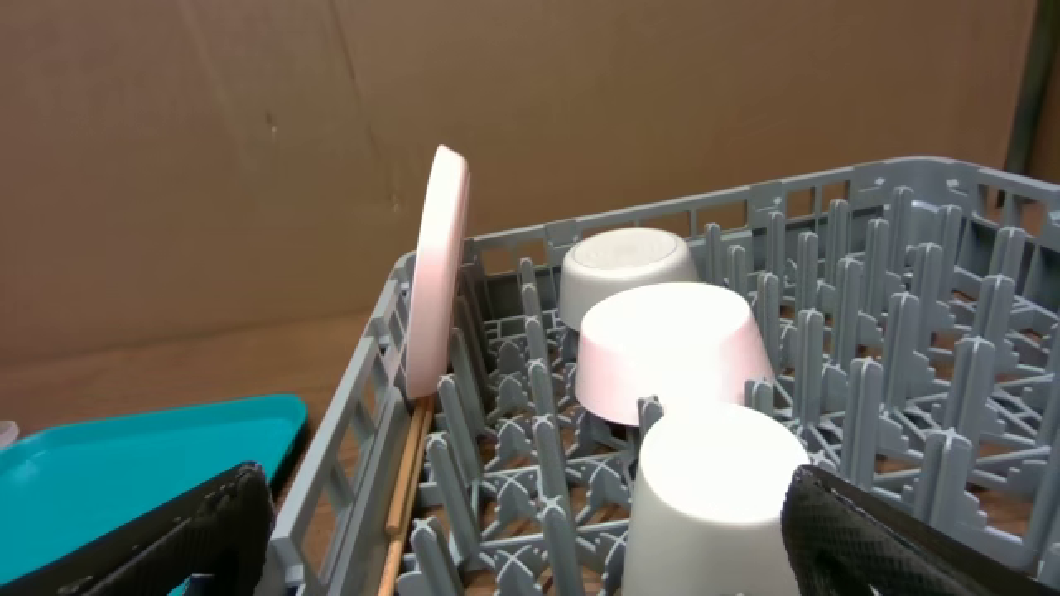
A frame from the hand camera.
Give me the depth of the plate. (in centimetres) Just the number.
31.0

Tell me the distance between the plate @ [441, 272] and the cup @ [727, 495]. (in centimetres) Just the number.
19.5

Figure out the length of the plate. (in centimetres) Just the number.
15.7

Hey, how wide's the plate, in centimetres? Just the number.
2.6

